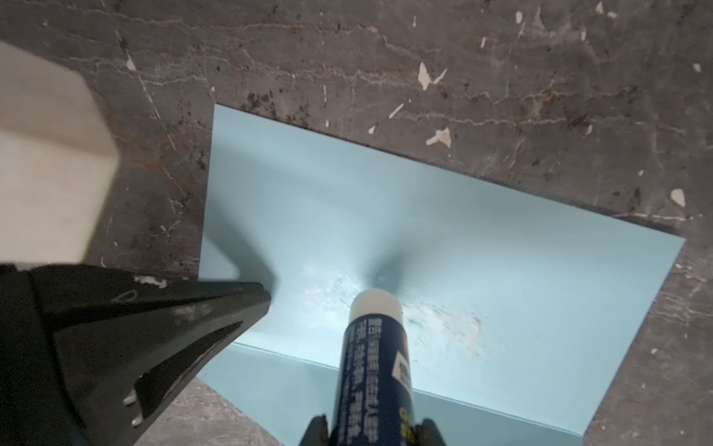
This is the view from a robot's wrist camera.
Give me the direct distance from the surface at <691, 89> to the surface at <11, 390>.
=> That's roughly 254mm.
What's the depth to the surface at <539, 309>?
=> Around 156mm.
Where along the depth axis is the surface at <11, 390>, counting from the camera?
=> 91mm, roughly.
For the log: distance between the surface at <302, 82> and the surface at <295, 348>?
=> Straight line: 123mm.
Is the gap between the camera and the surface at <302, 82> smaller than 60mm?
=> No
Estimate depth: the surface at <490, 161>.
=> Estimated at 147mm.
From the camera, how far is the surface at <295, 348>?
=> Estimated at 175mm.
